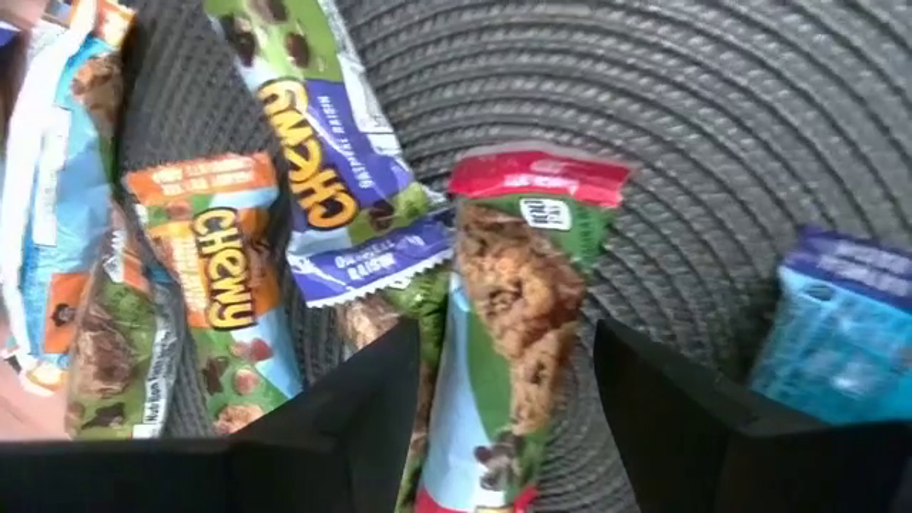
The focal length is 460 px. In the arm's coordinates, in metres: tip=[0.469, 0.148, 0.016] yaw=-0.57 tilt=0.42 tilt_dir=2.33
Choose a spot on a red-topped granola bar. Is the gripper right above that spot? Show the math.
Red-topped granola bar: pixel (516, 291)
Where the gripper would land: (508, 335)
Gap right in the picture ≈ 0.006 m
Gap up in the picture ≈ 0.015 m
Picture right, in the arm's axes = (cos(yaw), sin(yaw)) = (cos(-0.57), sin(-0.57)) = (0.842, -0.540)
Picture up, in the arm's axes = (-sin(yaw), cos(yaw)) = (0.540, 0.842)
Move = gap right · picture right + gap up · picture up = 0.006 · (0.842, -0.540) + 0.015 · (0.540, 0.842) = (0.013, 0.009) m
Goal = tip + move = (0.469, 0.148) + (0.013, 0.009) = (0.482, 0.157) m
Length of the move = √(0.013² + 0.009²) = 0.016 m
Lined up (within 0.02 m)? 0.016 < 0.02, so yes
